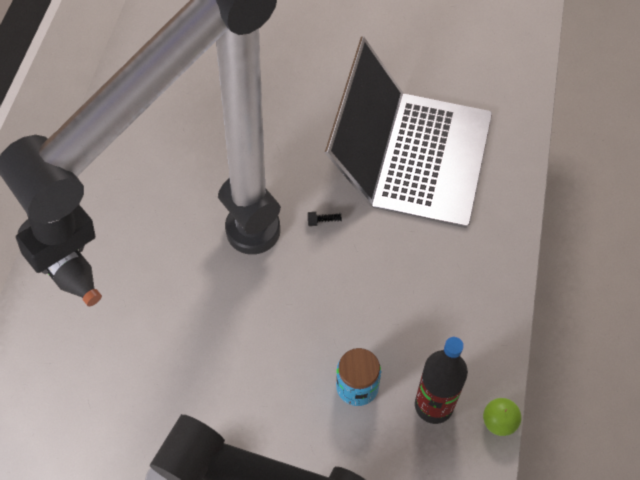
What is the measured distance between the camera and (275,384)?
5.594ft

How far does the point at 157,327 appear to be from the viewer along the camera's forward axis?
5.791 feet

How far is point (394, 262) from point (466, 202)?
0.213 m

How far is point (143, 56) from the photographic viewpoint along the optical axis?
125.1 centimetres

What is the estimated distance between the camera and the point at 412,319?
1770 mm

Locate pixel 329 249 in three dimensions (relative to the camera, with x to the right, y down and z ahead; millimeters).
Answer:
(20, 20, 1850)

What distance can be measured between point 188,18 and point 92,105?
185mm

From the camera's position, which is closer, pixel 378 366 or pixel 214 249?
pixel 378 366

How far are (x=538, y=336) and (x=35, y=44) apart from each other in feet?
5.318

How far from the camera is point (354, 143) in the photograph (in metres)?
1.842

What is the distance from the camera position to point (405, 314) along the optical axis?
1.776m

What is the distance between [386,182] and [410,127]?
6.27 inches

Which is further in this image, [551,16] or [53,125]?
[551,16]

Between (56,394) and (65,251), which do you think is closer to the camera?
(65,251)

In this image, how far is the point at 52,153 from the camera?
1249 mm

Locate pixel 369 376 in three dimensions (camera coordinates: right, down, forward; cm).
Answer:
(9.1, 25.0, 160.1)

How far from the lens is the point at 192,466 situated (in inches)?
41.73
